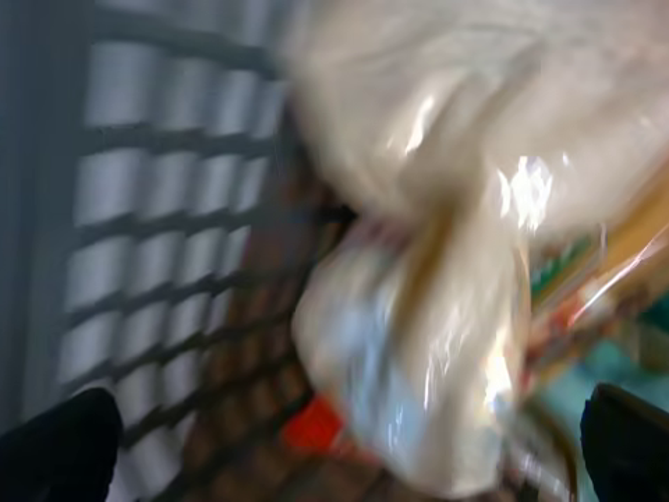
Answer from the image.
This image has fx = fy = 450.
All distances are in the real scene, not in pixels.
Question: Give an estimate of the distance between the spot at pixel <250, 458> and the spot at pixel <144, 322>. A rough figure will do. Write numbers in words.
Answer: Nine centimetres.

Question: Guess how far the spot at pixel <190, 459> is from the lens. A rough figure will do. Write numbers in words.
Answer: Twenty-four centimetres.

Question: How far is the spot at pixel <3, 52> from me, looking through this camera? A rough figure will do. Write numbers in words.
Answer: Thirteen centimetres.

